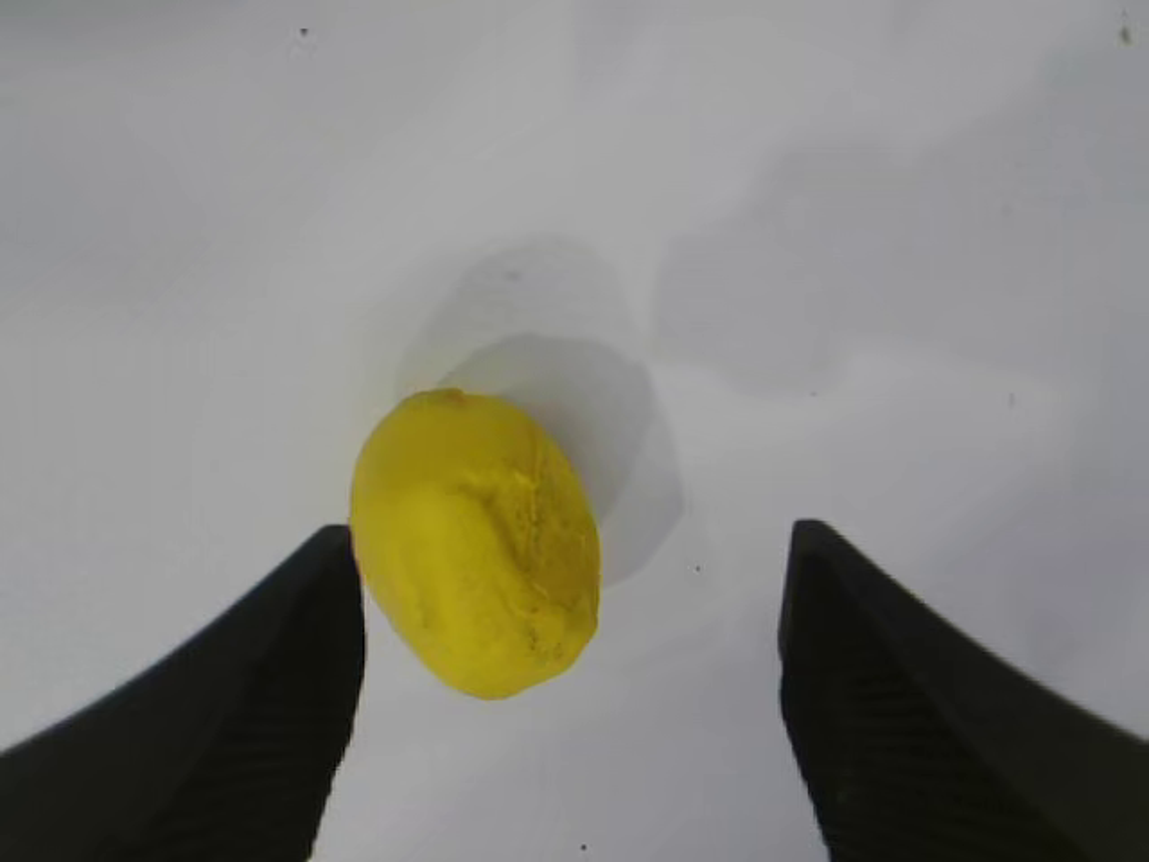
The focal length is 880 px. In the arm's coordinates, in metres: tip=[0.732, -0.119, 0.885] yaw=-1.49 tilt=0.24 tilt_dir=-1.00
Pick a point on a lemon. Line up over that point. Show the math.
Lemon: pixel (473, 521)
Going straight down, the gripper lands at: (488, 404)
Offset right in the image: about -0.006 m
Offset up in the image: about -0.018 m
Image right, in the arm's axes = (cos(yaw), sin(yaw)) = (cos(-1.49), sin(-1.49)) = (0.081, -0.997)
Image up, in the arm's axes = (-sin(yaw), cos(yaw)) = (0.997, 0.081)
Move = offset right * image right + offset up * image up = -0.006 * (0.081, -0.997) + (-0.018) * (0.997, 0.081) = (-0.018, 0.005) m
New position = tip + move = (0.732, -0.119) + (-0.018, 0.005) = (0.714, -0.114) m
Distance to move = sqrt((-0.018)^2 + 0.005^2) = 0.019 m
Lined up before the move (within 0.02 m)? 0.019 < 0.02, so yes
